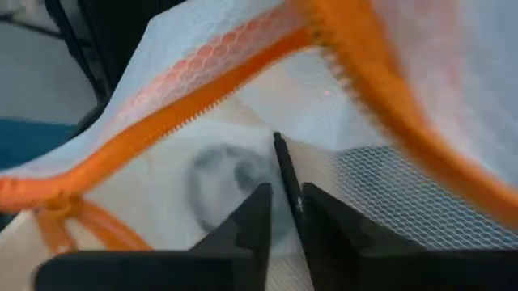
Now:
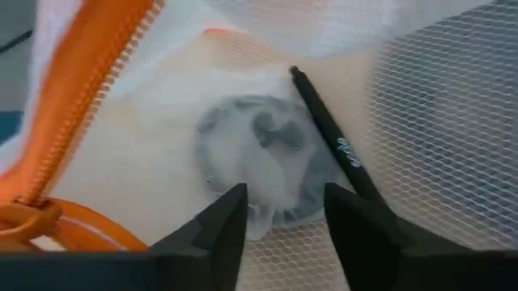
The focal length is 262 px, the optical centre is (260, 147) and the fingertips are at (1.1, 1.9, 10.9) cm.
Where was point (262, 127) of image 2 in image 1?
[243, 172]
